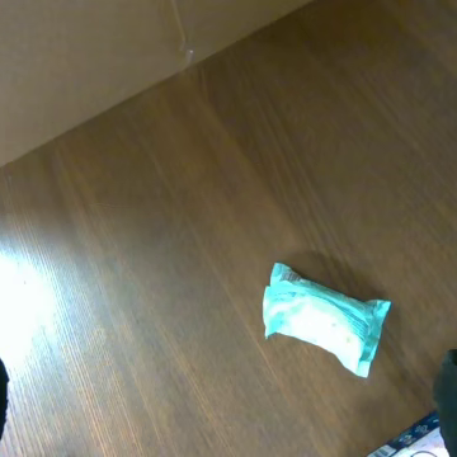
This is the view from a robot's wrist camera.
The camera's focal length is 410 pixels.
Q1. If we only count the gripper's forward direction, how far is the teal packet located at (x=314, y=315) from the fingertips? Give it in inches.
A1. 9.6 in.

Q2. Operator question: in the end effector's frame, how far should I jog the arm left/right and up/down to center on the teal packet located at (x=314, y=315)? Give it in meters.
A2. Right by 0.073 m, down by 0.172 m.

